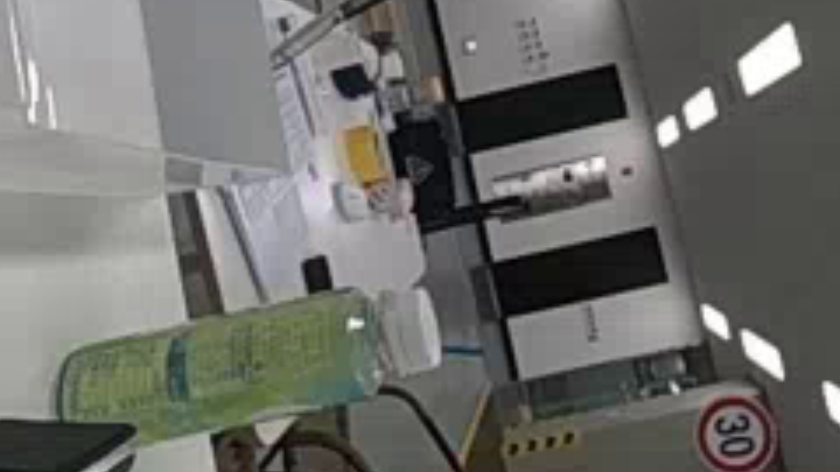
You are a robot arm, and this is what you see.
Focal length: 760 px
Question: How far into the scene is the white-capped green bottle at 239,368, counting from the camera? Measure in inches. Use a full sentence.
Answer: Relative to the camera, the white-capped green bottle at 239,368 sits at a depth of 13.7 in.

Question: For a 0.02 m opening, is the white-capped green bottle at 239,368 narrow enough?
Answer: no

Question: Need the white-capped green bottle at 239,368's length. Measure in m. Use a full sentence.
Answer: The overall length of the white-capped green bottle at 239,368 works out to 0.178 m.

